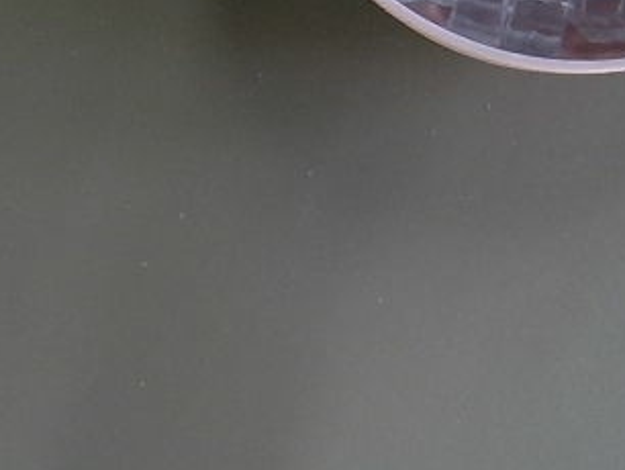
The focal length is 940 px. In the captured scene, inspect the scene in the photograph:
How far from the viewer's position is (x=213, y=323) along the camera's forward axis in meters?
0.381

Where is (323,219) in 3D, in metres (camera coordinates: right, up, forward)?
(0.005, 0.006, 0.379)

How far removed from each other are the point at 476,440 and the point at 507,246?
0.079 m

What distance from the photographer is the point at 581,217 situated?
0.371 m

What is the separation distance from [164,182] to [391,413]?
5.12 inches

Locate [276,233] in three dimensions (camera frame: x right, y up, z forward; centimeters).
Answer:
(-1.4, 0.0, 38.0)

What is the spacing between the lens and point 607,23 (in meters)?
0.313

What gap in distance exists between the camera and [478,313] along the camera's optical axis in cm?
37.3

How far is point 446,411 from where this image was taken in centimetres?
37.3

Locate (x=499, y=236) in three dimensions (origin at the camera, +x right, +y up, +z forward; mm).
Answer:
(75, 0, 373)

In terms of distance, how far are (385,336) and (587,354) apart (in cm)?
8.1

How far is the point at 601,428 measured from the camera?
368mm

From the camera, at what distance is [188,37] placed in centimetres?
38.5

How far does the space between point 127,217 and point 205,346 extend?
6.1cm

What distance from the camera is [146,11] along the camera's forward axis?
38.7cm

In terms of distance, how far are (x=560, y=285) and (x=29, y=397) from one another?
218 mm

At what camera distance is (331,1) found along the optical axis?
1.251ft

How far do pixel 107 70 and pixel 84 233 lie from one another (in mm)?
66
